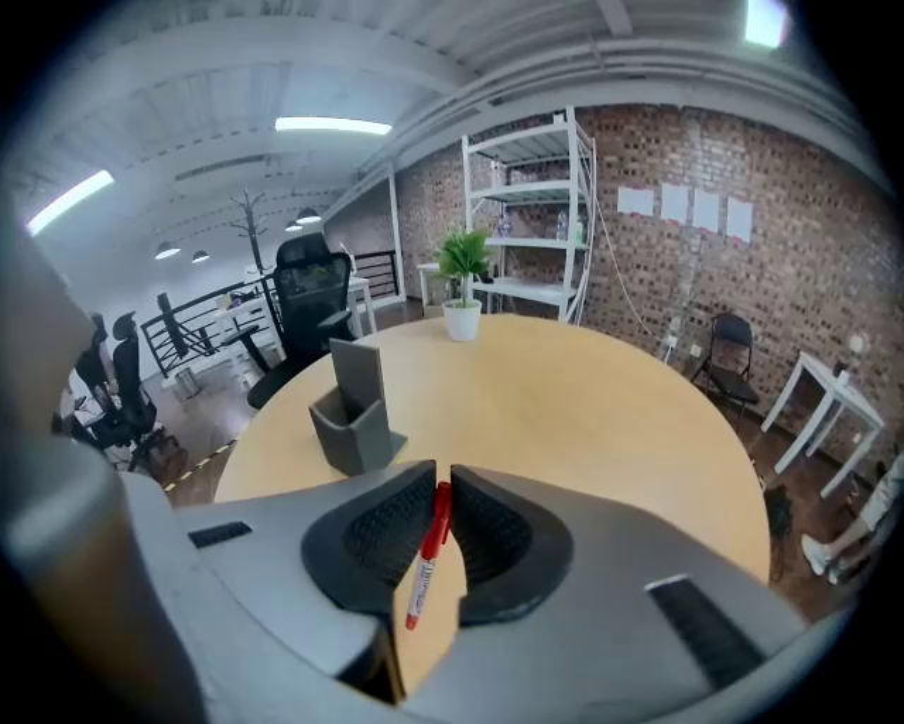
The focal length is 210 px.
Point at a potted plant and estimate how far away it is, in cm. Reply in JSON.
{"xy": [462, 255], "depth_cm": 46.9}
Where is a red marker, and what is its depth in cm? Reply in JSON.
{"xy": [438, 532], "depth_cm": 9.9}
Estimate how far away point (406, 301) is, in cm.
373.0
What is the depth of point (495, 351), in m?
0.520
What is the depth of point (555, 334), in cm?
59.7
